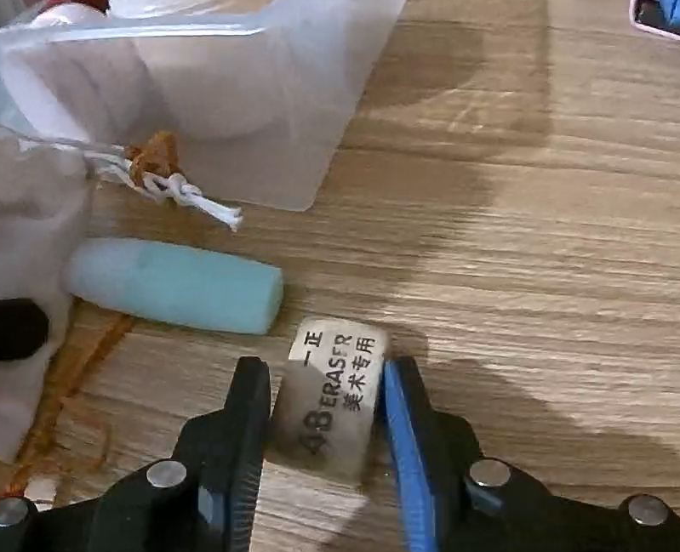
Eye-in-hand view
Distance from camera to the wooden tabletop near x=628, y=233: does it exceed 3.8 in? Answer yes or no.
yes
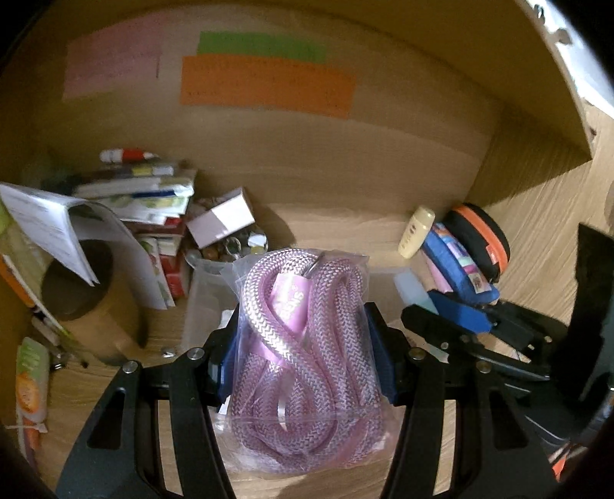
Distance from camera to the point at x=126, y=157: does it exceed 18 in? Answer yes or no.
no
